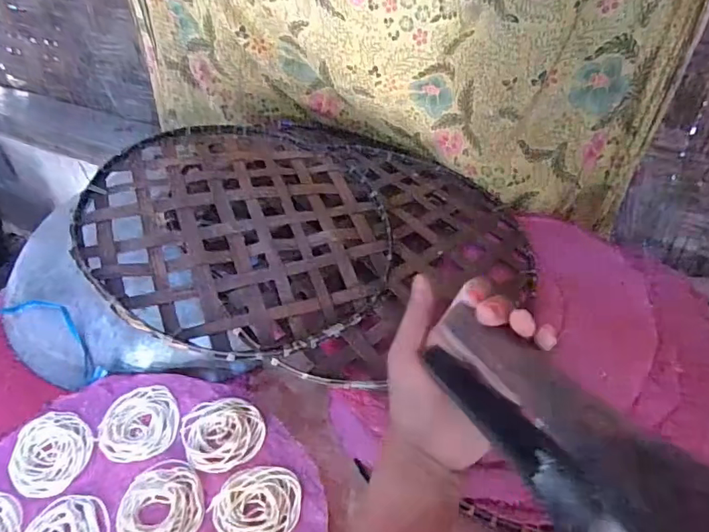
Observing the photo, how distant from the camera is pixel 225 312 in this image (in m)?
0.53

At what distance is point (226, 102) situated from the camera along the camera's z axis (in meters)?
0.88

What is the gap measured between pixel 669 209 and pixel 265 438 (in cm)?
62.0

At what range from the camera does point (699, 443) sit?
45.8 cm

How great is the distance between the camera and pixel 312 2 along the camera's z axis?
0.67 meters

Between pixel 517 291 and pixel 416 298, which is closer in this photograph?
pixel 416 298

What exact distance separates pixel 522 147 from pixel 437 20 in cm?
19.3

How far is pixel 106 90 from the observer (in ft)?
4.17

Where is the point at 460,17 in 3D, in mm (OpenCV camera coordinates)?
(122, -285, 584)

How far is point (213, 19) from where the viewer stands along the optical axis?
78.4 centimetres

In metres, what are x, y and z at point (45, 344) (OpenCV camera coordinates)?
(-0.348, 0.089, 0.574)

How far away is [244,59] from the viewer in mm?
816

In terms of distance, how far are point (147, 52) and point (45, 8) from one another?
1.535ft

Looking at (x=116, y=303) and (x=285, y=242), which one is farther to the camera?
(x=285, y=242)

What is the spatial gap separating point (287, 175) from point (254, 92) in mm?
259

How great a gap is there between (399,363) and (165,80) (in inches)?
30.73

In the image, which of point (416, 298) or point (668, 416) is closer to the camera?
point (416, 298)

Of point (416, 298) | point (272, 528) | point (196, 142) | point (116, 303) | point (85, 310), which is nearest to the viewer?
point (416, 298)

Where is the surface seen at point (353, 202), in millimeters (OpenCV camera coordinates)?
(-1, -81, 653)

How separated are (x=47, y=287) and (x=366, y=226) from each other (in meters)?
0.39

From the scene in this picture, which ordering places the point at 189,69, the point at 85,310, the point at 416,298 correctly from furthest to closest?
the point at 189,69, the point at 85,310, the point at 416,298

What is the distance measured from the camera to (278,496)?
18.28 inches

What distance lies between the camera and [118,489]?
467mm
